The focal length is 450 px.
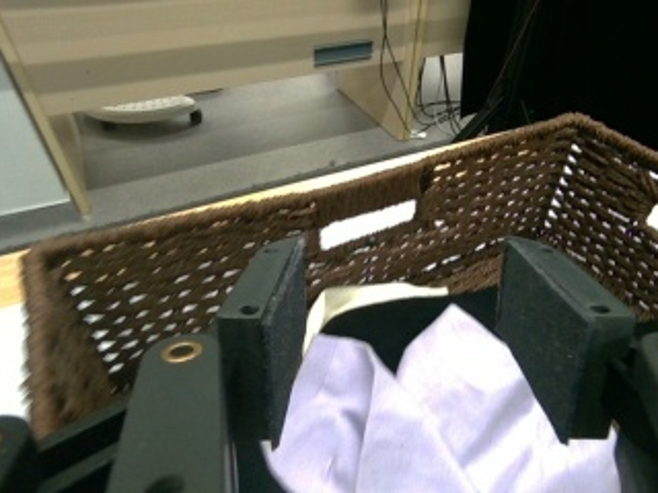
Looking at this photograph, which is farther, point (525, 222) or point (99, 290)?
point (525, 222)

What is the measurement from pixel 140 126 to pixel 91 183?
409 millimetres

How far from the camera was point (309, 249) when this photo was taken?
0.295m

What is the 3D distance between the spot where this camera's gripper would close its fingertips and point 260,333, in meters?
0.051

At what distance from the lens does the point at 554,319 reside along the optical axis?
0.077 metres

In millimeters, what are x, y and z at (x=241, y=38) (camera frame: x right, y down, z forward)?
(-256, -618, 1335)

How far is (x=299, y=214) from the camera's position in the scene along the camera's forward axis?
0.903 ft

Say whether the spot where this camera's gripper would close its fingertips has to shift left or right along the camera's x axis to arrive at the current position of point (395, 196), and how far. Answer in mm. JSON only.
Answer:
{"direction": "right", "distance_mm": 29}

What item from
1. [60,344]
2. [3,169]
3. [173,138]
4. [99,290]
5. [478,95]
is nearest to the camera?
[60,344]

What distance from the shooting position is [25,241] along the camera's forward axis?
1347mm

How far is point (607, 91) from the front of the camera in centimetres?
125.3

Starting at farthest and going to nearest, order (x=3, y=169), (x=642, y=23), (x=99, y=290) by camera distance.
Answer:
(x=3, y=169), (x=642, y=23), (x=99, y=290)

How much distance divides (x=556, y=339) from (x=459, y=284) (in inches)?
11.48

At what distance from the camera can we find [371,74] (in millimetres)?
1812

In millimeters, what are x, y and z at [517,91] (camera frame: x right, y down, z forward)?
(616, -508, 1416)

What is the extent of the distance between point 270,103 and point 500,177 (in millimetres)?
1833

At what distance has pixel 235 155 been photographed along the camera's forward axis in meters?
1.711

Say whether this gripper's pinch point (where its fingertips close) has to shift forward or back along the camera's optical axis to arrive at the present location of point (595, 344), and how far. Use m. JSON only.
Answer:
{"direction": "back", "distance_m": 0.045}

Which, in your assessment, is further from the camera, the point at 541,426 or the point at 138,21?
the point at 138,21

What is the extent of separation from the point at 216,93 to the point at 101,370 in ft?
6.702

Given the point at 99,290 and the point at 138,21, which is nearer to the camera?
the point at 99,290

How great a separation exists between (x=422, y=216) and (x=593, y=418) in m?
0.261

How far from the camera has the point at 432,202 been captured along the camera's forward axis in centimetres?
32.2

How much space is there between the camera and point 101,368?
10.37 inches

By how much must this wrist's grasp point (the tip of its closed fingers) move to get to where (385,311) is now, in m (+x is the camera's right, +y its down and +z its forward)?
(0.022, 0.037, 0.192)

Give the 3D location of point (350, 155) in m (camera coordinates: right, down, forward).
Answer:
(0.085, -0.350, 1.709)

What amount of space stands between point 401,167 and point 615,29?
1.293 metres
